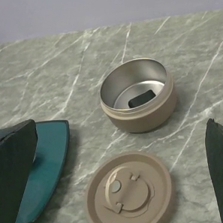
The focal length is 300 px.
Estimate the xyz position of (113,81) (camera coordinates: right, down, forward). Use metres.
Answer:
(0.003, -0.050, 0.484)

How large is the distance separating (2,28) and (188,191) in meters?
0.71

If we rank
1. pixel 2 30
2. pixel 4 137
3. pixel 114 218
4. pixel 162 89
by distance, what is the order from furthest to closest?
pixel 2 30, pixel 162 89, pixel 114 218, pixel 4 137

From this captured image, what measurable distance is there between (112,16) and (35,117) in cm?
29.8

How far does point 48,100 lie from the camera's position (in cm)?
59.5

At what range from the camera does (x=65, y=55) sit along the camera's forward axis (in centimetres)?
68.6

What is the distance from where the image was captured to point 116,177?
0.39 m

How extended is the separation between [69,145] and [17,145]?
1.188 ft

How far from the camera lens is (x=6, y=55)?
80.6 centimetres

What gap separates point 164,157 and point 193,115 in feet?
0.26

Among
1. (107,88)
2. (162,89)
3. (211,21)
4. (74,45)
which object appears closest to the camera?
(162,89)

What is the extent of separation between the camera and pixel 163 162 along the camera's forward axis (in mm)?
398

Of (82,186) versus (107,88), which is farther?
(107,88)

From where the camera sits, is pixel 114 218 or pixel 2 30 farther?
pixel 2 30

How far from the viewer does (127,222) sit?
1.153 feet

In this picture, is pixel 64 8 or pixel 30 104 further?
pixel 64 8

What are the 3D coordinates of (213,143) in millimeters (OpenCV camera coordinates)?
(46, 15, 133)

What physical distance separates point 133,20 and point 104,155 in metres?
0.36

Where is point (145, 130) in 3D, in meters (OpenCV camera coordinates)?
(0.052, 0.029, 0.444)

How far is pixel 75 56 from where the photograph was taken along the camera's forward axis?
0.66 metres

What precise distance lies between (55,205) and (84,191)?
46mm

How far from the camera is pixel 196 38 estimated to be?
1.783 ft

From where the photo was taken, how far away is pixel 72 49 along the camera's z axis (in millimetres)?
693
